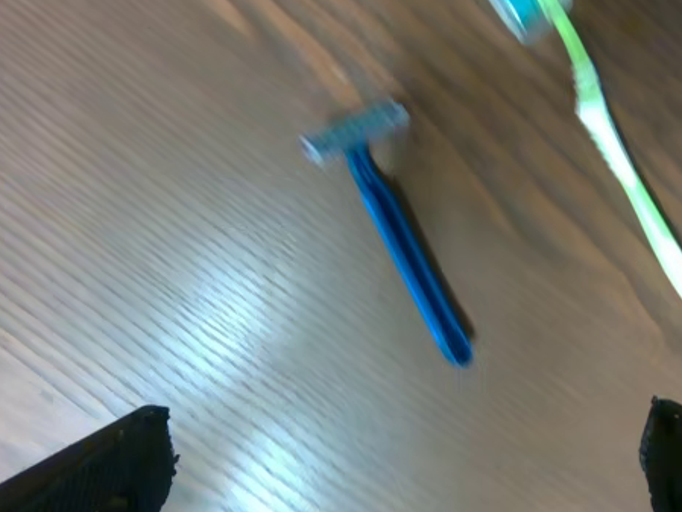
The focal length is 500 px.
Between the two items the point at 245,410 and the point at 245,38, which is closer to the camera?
the point at 245,38

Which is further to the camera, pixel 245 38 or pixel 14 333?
pixel 14 333

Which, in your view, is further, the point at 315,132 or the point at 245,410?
the point at 245,410

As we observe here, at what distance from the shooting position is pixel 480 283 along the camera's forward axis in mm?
213

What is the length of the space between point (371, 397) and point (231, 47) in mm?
161

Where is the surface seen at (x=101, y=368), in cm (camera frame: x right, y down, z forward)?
(-10.7, 5.1, 23.5)

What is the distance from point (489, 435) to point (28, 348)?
214 mm

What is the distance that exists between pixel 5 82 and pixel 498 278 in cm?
22.1

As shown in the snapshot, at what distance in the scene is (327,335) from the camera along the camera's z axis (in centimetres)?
22.3

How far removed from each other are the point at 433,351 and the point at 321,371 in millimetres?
52

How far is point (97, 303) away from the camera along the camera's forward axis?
23.0 centimetres

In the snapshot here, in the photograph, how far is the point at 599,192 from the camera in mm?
201

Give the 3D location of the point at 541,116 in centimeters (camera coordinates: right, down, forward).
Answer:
(8.4, -5.9, 19.8)

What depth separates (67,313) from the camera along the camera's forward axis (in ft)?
0.762

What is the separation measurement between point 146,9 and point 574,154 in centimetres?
18.5

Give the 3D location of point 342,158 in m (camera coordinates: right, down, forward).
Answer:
(0.001, -0.041, 0.208)

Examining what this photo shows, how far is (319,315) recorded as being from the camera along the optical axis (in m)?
0.221

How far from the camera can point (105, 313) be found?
0.231 metres

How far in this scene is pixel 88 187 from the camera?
0.726ft

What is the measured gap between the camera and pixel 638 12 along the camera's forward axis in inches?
7.35

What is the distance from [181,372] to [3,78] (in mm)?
142
